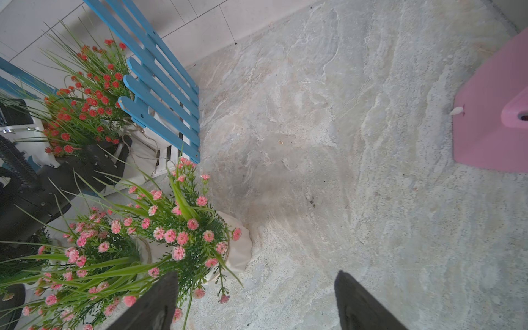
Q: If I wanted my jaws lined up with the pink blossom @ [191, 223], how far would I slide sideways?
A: My estimate is 6.2 centimetres to the left.
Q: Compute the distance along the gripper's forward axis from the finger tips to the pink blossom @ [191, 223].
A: 7.3 centimetres along the approach axis.
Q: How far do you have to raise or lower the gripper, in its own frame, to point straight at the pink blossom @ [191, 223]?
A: The gripper should go 2.9 centimetres down.
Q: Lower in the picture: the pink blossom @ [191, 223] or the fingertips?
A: The fingertips are lower in the picture.
